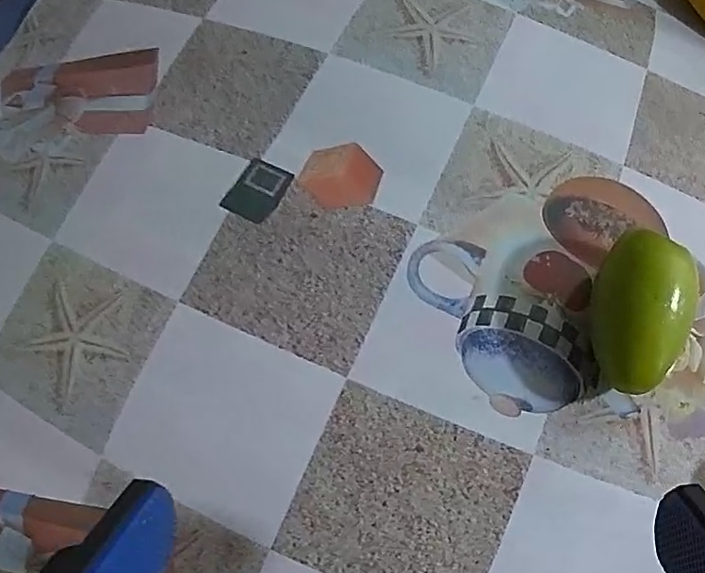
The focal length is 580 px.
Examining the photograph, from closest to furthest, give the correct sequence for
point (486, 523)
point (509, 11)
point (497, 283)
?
1. point (486, 523)
2. point (497, 283)
3. point (509, 11)

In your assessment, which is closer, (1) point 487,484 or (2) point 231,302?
(1) point 487,484

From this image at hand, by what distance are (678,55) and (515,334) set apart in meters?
0.175

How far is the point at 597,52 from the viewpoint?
0.238m

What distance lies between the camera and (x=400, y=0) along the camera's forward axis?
25.0 centimetres

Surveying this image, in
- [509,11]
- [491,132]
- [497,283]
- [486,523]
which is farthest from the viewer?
[509,11]

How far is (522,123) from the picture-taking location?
8.82 inches

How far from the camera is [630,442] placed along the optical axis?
0.177 metres

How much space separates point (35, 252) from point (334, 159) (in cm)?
12.8

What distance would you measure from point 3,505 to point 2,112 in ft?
0.606

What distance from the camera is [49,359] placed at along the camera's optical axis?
0.195 m

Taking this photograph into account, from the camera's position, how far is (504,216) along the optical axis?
210mm

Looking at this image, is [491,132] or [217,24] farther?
[217,24]

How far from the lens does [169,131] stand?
9.05 inches

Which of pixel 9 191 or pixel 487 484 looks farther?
pixel 9 191

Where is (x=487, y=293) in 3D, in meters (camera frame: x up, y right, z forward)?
(-0.002, 0.047, 0.199)

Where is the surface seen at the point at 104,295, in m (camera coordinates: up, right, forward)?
(-0.003, -0.094, 0.204)

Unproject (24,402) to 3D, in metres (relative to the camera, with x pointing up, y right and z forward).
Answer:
(-0.041, -0.124, 0.189)

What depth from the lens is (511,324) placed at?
0.638 feet

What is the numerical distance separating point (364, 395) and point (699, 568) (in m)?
0.122

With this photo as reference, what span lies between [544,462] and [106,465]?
0.487 ft

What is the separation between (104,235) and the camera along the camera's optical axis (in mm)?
214

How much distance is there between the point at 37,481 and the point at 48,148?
0.469 ft
